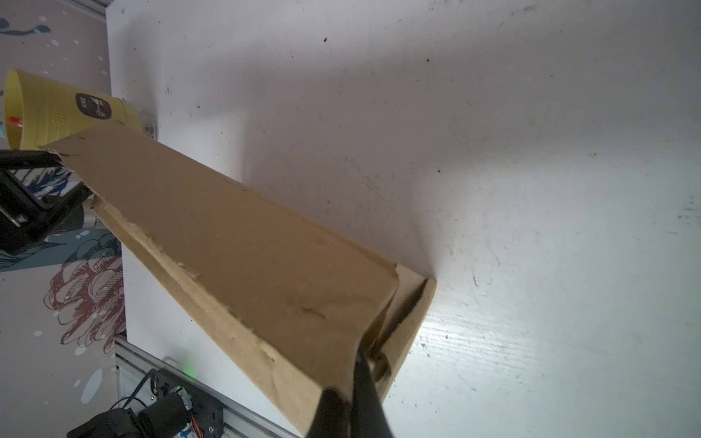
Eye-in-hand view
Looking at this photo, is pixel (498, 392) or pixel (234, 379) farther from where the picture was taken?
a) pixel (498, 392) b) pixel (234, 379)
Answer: b
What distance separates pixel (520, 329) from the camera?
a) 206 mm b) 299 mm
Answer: a
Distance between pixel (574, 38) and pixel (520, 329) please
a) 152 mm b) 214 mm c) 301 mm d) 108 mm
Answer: b
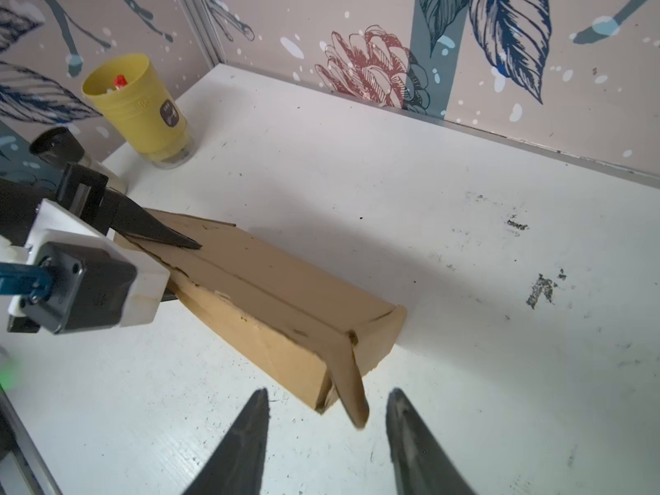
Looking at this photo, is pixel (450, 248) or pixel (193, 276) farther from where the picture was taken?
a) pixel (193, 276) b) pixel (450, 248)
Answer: b
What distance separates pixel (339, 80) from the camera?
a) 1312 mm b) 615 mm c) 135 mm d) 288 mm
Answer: b
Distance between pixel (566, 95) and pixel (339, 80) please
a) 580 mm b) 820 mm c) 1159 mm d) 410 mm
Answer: d
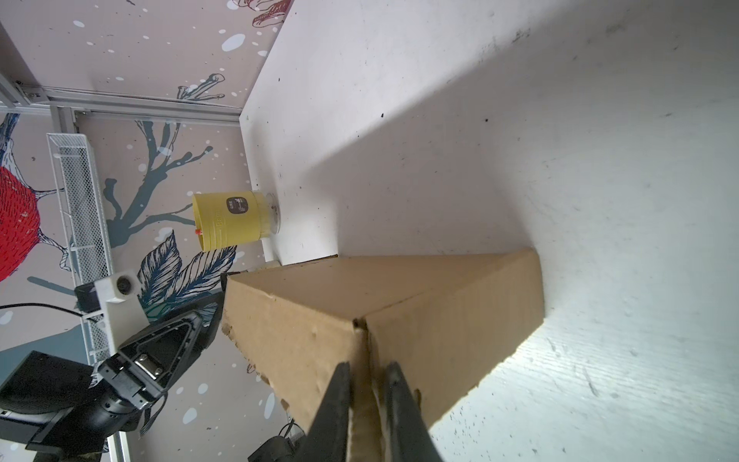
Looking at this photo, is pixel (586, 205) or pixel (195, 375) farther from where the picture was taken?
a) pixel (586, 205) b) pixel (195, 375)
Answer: b
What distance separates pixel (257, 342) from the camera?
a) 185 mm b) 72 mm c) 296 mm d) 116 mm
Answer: a
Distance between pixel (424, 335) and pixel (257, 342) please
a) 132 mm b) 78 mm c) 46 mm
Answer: a
